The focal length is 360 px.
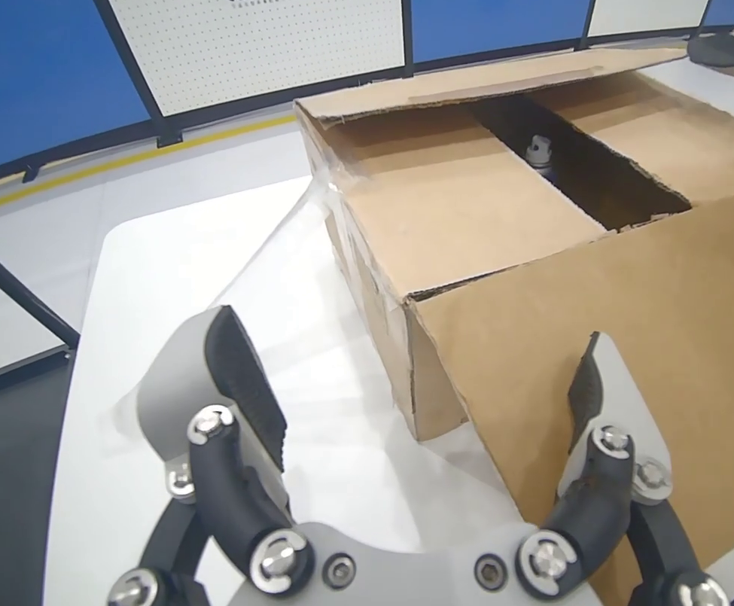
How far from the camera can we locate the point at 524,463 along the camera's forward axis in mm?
108

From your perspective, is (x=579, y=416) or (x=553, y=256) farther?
(x=553, y=256)

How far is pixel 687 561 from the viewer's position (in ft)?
0.19

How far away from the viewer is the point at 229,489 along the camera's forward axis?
0.07m

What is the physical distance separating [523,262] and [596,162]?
16.9 centimetres

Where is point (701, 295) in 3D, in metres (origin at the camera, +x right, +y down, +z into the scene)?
(0.141, -0.004, 0.132)

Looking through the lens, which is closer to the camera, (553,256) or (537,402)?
(537,402)

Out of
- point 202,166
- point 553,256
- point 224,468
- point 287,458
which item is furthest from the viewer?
point 202,166

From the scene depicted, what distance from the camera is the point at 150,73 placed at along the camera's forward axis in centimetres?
199.6

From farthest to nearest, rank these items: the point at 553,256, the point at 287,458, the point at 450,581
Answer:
1. the point at 287,458
2. the point at 553,256
3. the point at 450,581

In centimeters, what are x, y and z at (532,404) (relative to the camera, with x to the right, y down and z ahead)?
(5.8, 3.6, 11.8)

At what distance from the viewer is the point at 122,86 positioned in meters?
1.98

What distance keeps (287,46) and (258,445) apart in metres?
2.57

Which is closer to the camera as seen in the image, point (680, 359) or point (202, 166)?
point (680, 359)

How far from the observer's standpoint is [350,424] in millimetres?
287

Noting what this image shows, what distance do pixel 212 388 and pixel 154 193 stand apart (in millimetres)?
2050

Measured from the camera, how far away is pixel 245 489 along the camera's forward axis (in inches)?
2.93

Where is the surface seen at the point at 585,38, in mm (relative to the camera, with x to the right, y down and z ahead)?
(1726, -2132, 2660)

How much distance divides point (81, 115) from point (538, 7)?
115.39 inches

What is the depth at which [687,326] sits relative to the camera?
0.13 m

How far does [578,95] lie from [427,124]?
144 mm

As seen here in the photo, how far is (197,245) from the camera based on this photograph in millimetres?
467

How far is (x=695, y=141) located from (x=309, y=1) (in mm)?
2420
